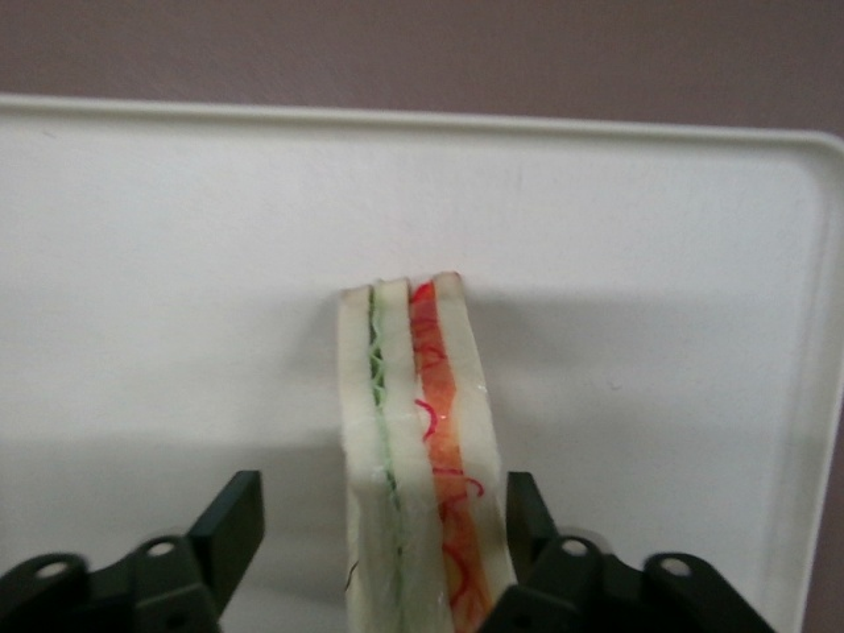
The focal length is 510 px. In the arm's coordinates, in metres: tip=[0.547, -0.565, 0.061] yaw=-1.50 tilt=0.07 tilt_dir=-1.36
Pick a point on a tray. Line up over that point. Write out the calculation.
Tray: at (172, 264)
Spot straight below the gripper: (387, 487)
Error right in the image ≈ -0.082 m
Error up in the image ≈ 0.070 m
Image right, in the arm's axes = (cos(yaw), sin(yaw)) = (cos(-1.50), sin(-1.50)) = (0.071, -0.997)
Image up, in the arm's axes = (-sin(yaw), cos(yaw)) = (0.997, 0.071)
Move = error right × image right + error up × image up = -0.082 × (0.071, -0.997) + 0.070 × (0.997, 0.071) = (0.064, 0.087) m
Goal = tip + move = (0.547, -0.565) + (0.064, 0.087) = (0.611, -0.478) m
Length of the move = √(0.064² + 0.087²) = 0.108 m
Lined up to begin with (within 0.02 m)? 0.108 ≥ 0.02, so no
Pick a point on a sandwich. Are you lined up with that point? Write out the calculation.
Sandwich: at (420, 462)
Spot straight below the gripper: (387, 487)
Error right in the image ≈ 0.009 m
Error up in the image ≈ 0.016 m
Image right, in the arm's axes = (cos(yaw), sin(yaw)) = (cos(-1.50), sin(-1.50)) = (0.071, -0.997)
Image up, in the arm's axes = (-sin(yaw), cos(yaw)) = (0.997, 0.071)
Move = error right × image right + error up × image up = 0.009 × (0.071, -0.997) + 0.016 × (0.997, 0.071) = (0.017, -0.008) m
Goal = tip + move = (0.547, -0.565) + (0.017, -0.008) = (0.564, -0.573) m
Length of the move = √(0.017² + (-0.008)²) = 0.019 m
Lined up (within 0.02 m)? 0.019 < 0.02, so yes
